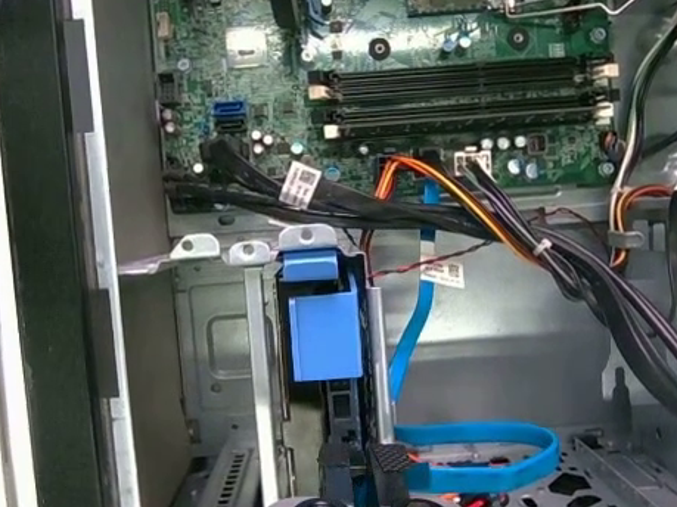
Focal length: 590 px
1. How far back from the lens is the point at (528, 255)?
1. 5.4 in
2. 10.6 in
2. 10.6 in
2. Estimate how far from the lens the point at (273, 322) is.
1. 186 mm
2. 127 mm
1. 186 mm
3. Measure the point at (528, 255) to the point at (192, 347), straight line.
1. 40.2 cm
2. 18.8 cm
2. 18.8 cm
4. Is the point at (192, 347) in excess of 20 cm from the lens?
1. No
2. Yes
2. Yes
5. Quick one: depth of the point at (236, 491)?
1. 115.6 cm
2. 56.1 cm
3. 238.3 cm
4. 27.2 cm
4. 27.2 cm
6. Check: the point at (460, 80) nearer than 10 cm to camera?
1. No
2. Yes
1. No
